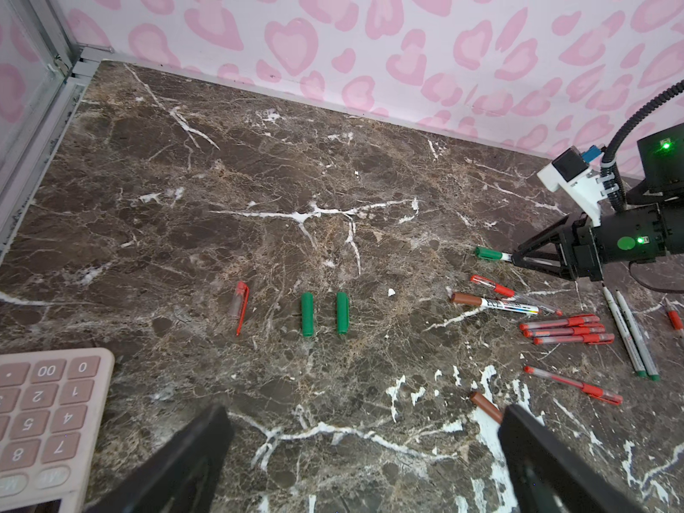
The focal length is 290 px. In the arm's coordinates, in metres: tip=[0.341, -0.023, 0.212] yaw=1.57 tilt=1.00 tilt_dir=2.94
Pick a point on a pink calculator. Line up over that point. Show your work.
Pink calculator: at (32, 396)
Going straight down, the gripper lands at: (292, 426)
Gap right in the image ≈ -0.190 m
Gap up in the image ≈ 0.018 m
Image right, in the arm's axes = (cos(yaw), sin(yaw)) = (cos(1.57), sin(1.57)) = (0.001, 1.000)
Image up, in the arm's axes = (-sin(yaw), cos(yaw)) = (-1.000, 0.001)
Move = gap right × image right + gap up × image up = -0.190 × (0.001, 1.000) + 0.018 × (-1.000, 0.001) = (-0.018, -0.190) m
Goal = tip + move = (0.341, -0.023) + (-0.018, -0.190) = (0.323, -0.213) m
Length of the move = √((-0.018)² + (-0.190)²) = 0.191 m
Lined up to begin with (within 0.02 m)? 0.191 ≥ 0.02, so no
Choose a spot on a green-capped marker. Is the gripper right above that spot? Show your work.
Green-capped marker: at (343, 302)
Going straight down, the gripper lands at: (292, 426)
Gap right in the image ≈ 0.041 m
Gap up in the image ≈ 0.113 m
Image right, in the arm's axes = (cos(yaw), sin(yaw)) = (cos(1.57), sin(1.57)) = (0.001, 1.000)
Image up, in the arm's axes = (-sin(yaw), cos(yaw)) = (-1.000, 0.001)
Move = gap right × image right + gap up × image up = 0.041 × (0.001, 1.000) + 0.113 × (-1.000, 0.001) = (-0.113, 0.041) m
Goal = tip + move = (0.341, -0.023) + (-0.113, 0.041) = (0.228, 0.018) m
Length of the move = √((-0.113)² + 0.041²) = 0.120 m
Lined up (within 0.02 m)? 0.120 ≥ 0.02, so no
